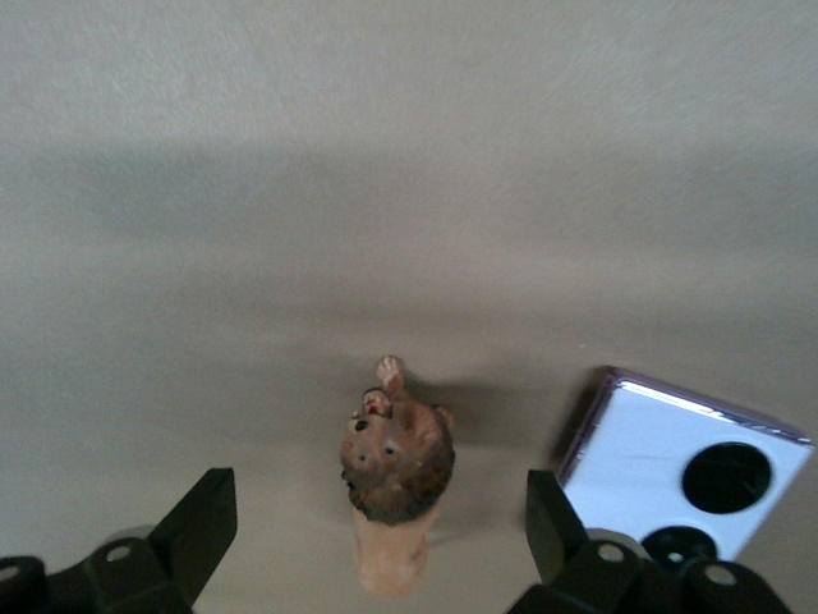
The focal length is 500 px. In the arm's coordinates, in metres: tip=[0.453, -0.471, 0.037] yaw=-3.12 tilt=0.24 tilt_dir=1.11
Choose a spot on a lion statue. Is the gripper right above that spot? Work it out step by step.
Lion statue: at (395, 471)
Spot straight below the gripper: (381, 499)
Offset right in the picture ≈ 0.009 m
Offset up in the picture ≈ 0.028 m
Picture right, in the arm's axes = (cos(yaw), sin(yaw)) = (cos(-3.12), sin(-3.12)) = (-1.000, -0.022)
Picture up, in the arm's axes = (-sin(yaw), cos(yaw)) = (0.022, -1.000)
Move = offset right × picture right + offset up × picture up = 0.009 × (-1.000, -0.022) + 0.028 × (0.022, -1.000) = (-0.008, -0.028) m
New position = tip + move = (0.453, -0.471) + (-0.008, -0.028) = (0.445, -0.499) m
Length of the move = √((-0.008)² + (-0.028)²) = 0.029 m
Lined up (within 0.02 m)? 0.029 ≥ 0.02, so no
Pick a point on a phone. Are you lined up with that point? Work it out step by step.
Phone: at (683, 463)
Spot straight below the gripper: (381, 499)
Offset right in the picture ≈ 0.107 m
Offset up in the picture ≈ 0.000 m
Picture right, in the arm's axes = (cos(yaw), sin(yaw)) = (cos(-3.12), sin(-3.12)) = (-1.000, -0.022)
Picture up, in the arm's axes = (-sin(yaw), cos(yaw)) = (0.022, -1.000)
Move = offset right × picture right + offset up × picture up = 0.107 × (-1.000, -0.022) + 0.000 × (0.022, -1.000) = (-0.107, -0.002) m
New position = tip + move = (0.453, -0.471) + (-0.107, -0.002) = (0.346, -0.473) m
Length of the move = √((-0.107)² + (-0.002)²) = 0.107 m
Lined up (within 0.02 m)? 0.107 ≥ 0.02, so no
